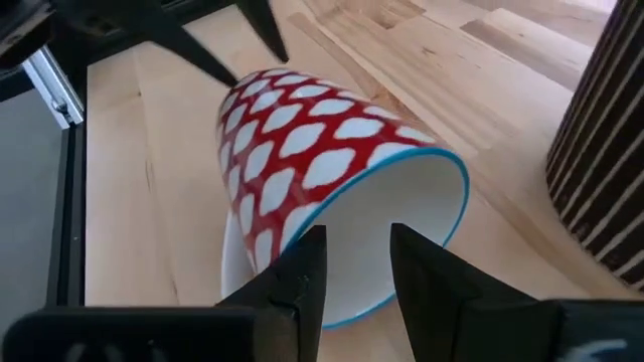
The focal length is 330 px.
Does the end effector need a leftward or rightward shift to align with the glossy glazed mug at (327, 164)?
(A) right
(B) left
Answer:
(B) left
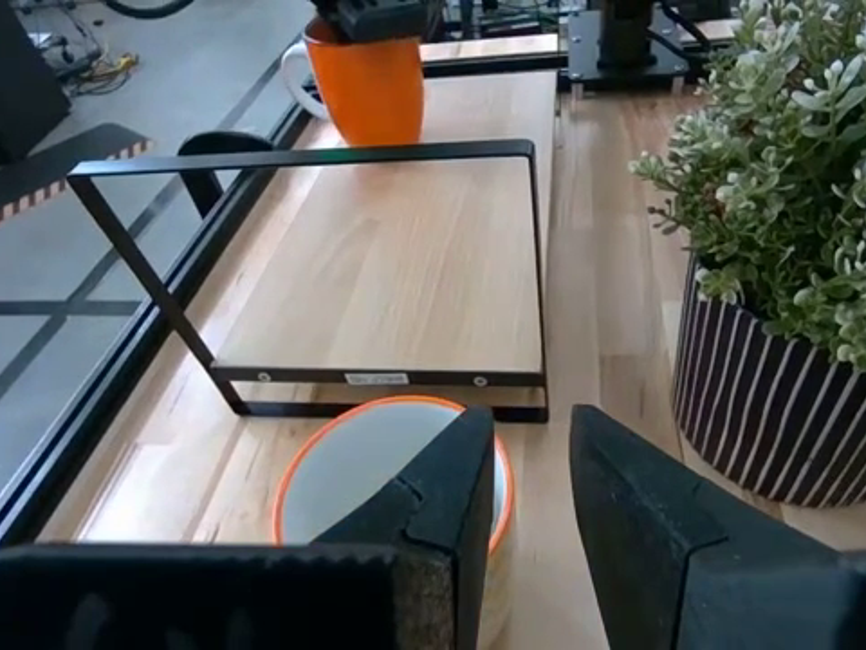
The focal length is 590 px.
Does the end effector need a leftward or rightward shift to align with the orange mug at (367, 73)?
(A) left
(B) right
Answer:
(A) left
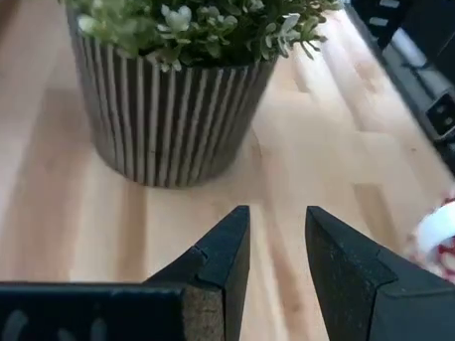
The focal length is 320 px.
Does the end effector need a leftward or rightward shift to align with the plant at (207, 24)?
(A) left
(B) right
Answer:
(A) left
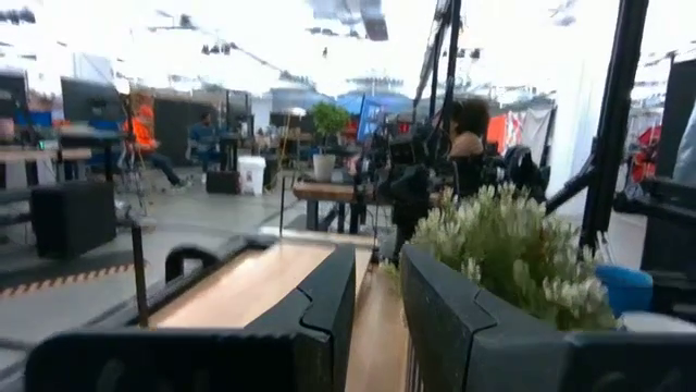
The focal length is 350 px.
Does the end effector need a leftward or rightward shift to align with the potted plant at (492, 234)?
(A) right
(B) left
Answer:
(A) right
